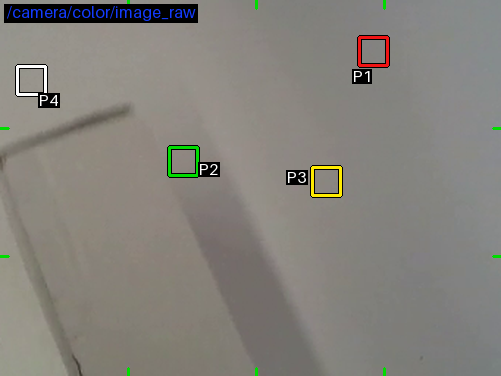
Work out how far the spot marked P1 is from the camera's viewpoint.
Approx. 12.1 inches.
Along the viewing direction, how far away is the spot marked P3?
Approx. 10.9 inches.
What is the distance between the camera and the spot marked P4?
Approx. 10.0 inches.
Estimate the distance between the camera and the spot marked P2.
Approx. 10.3 inches.
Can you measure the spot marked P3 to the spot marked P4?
Approx. 5.7 inches.
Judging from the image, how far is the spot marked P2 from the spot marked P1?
Approx. 4.7 inches.
